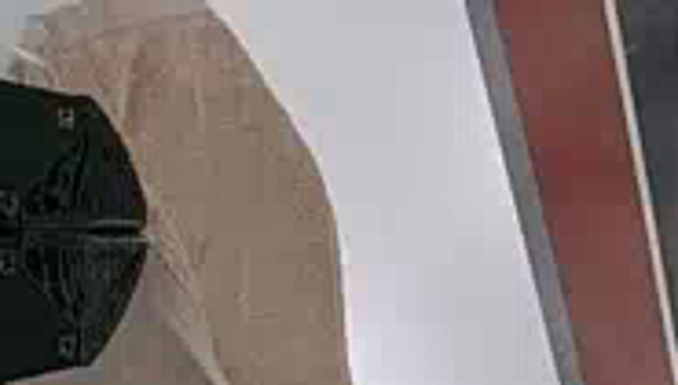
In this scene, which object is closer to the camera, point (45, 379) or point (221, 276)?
point (45, 379)

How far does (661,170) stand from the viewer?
341.3 centimetres

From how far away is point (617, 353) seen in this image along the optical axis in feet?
9.601

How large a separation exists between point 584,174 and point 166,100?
2.546 metres

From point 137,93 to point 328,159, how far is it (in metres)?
0.135

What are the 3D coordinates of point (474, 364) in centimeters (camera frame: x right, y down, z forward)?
(10.5, 13.3, 60.1)

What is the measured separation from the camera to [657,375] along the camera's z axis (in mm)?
3292

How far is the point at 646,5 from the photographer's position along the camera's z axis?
10.996 feet

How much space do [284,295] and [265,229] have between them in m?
0.039

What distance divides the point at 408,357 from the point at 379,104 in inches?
6.80

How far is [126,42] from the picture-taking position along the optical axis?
382 millimetres

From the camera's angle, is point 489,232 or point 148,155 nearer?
point 148,155

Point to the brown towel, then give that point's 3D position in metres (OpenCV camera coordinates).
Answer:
[258,163], at (-0.042, -0.015, 0.435)

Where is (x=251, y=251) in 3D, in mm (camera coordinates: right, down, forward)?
(-46, 32, 430)

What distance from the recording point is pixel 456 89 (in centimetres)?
59.9

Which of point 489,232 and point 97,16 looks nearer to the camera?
point 97,16

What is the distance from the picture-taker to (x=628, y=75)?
3.133 m

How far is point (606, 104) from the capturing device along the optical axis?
294.3 centimetres
